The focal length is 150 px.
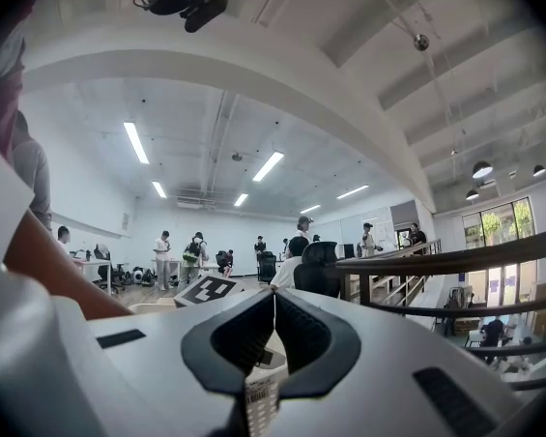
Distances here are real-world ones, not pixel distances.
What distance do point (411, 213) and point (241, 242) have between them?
614.9 cm

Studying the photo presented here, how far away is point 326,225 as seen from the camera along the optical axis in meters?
5.828

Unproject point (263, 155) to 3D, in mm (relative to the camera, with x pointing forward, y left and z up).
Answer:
(3760, 263, 1710)

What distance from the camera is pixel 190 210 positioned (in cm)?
521.5

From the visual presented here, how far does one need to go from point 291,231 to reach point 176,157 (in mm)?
5262

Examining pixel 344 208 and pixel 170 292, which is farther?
pixel 344 208

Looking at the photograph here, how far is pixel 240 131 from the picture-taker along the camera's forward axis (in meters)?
2.889

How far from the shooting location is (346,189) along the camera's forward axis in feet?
18.203

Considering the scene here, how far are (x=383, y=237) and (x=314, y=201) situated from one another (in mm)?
3141

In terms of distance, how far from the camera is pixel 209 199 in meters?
5.235

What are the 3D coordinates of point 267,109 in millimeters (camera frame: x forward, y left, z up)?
(2392, 113, 2056)

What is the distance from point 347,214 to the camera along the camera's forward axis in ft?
17.123

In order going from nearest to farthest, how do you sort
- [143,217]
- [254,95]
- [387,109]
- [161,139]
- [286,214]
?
[254,95]
[387,109]
[161,139]
[143,217]
[286,214]

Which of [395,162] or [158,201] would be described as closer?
[395,162]

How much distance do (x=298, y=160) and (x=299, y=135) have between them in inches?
39.27

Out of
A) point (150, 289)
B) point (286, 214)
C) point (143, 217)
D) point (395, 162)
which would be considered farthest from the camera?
point (286, 214)

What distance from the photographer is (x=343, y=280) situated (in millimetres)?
772

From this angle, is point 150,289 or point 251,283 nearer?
point 150,289

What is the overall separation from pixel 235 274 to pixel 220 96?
5.589 m

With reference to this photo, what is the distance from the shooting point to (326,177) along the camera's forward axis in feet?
16.239

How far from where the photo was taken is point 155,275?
13.211 feet

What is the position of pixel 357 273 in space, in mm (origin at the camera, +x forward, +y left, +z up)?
(705, -456, -298)

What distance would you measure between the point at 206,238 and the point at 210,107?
445.3 centimetres
